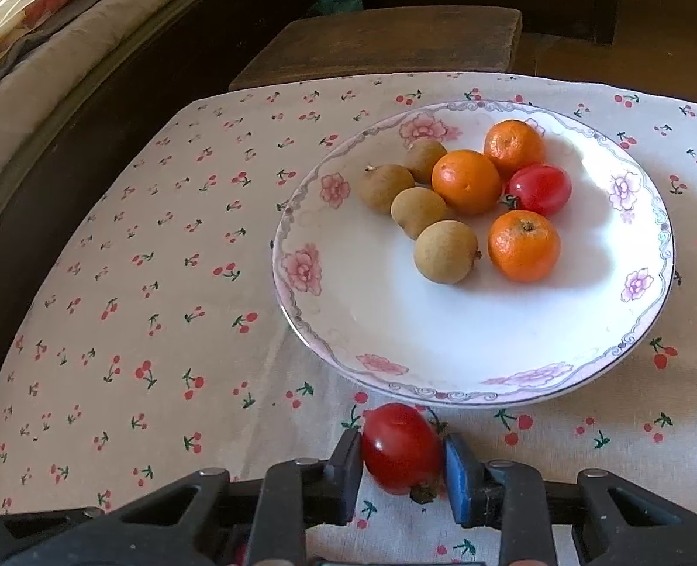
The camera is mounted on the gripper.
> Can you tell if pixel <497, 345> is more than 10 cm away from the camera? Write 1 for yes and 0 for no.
1
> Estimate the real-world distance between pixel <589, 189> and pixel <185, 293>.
23.8 cm
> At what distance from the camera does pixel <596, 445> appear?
14.4 cm
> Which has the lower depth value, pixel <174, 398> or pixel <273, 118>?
pixel <174, 398>
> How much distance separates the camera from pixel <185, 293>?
25.5 cm
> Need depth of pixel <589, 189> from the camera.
20.1 cm
